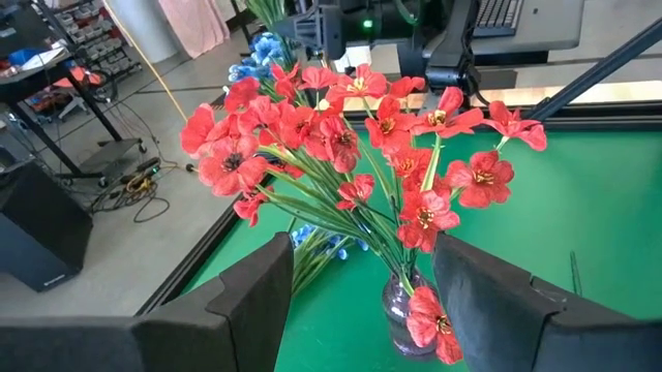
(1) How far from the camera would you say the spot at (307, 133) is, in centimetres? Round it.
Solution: 22cm.
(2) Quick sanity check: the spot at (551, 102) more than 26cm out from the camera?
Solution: Yep.
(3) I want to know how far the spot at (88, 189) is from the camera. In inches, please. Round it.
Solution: 113in.
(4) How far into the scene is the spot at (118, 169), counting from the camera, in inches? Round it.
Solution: 119in.
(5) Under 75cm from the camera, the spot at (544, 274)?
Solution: Yep.
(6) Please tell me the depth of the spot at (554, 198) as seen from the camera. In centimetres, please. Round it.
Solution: 51cm.
